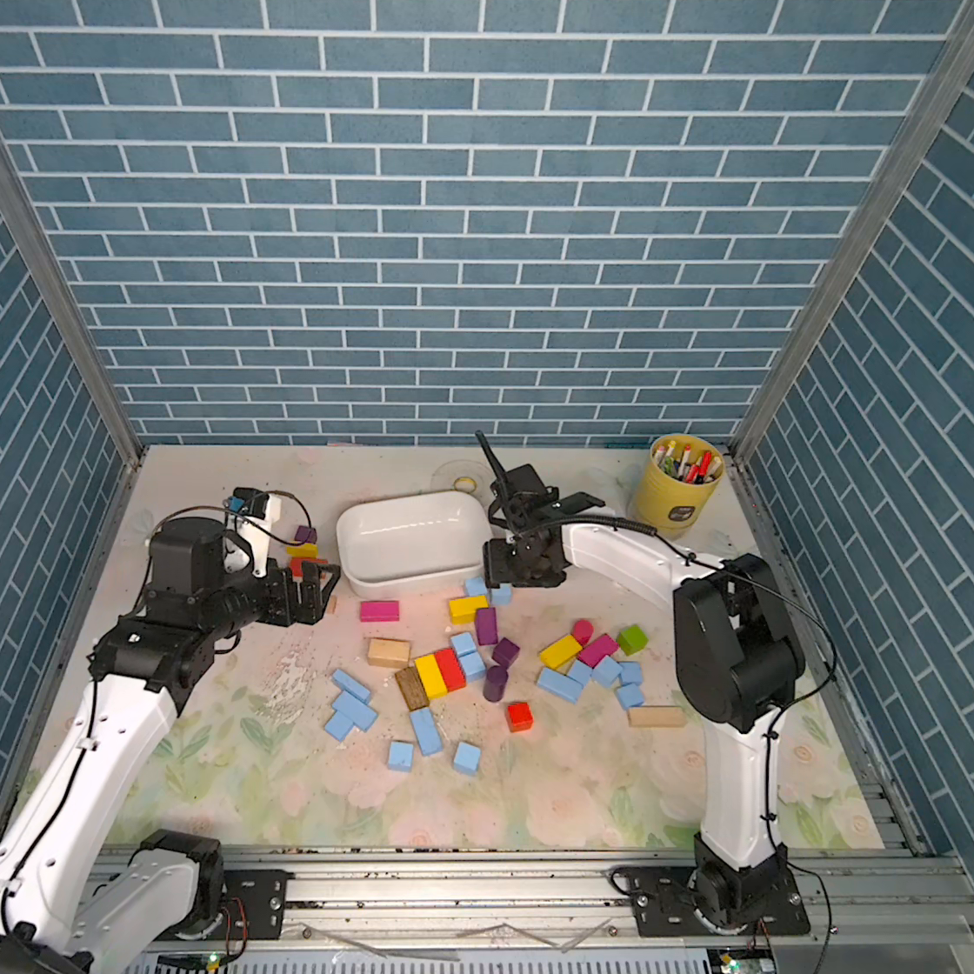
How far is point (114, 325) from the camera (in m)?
1.06
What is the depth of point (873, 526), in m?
0.92
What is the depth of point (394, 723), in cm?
89.5
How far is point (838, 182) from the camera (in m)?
0.89
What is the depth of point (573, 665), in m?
0.94
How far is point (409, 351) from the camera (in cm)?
109.7
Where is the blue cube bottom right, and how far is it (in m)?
(469, 758), 0.839 m
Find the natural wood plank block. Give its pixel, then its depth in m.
(643, 717), 0.897 m
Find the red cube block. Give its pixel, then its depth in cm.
(522, 717), 88.3 cm
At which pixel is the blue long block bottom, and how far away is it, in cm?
(430, 738), 87.5 cm
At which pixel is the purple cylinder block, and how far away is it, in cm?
(494, 687), 91.5 cm
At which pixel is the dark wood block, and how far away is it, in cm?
(411, 687), 91.7 cm
